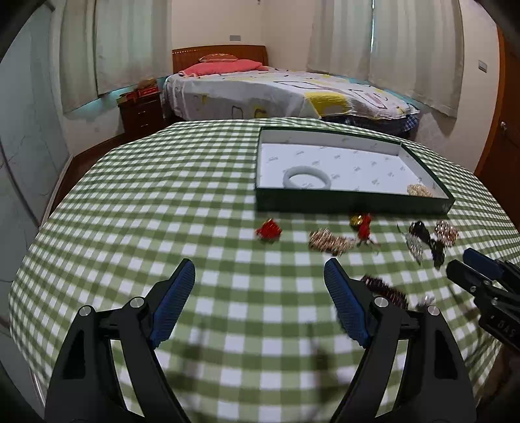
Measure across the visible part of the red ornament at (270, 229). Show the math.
Physical size: about 2.1 cm
Edge pixels: (261, 238), (277, 224)
Size in pixels = sqrt((277 - 261)^2 + (238 - 224)^2) = 21 px
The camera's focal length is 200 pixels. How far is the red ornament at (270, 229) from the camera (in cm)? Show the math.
Depth = focal length * physical size / size in pixels = 200 * 2.1 / 21 = 20.0 cm
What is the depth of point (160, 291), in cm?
7.9
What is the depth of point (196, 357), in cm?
11.8
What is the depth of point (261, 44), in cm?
221.4
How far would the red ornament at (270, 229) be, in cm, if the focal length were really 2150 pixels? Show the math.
Depth = focal length * physical size / size in pixels = 2150 * 2.1 / 21 = 215.0 cm
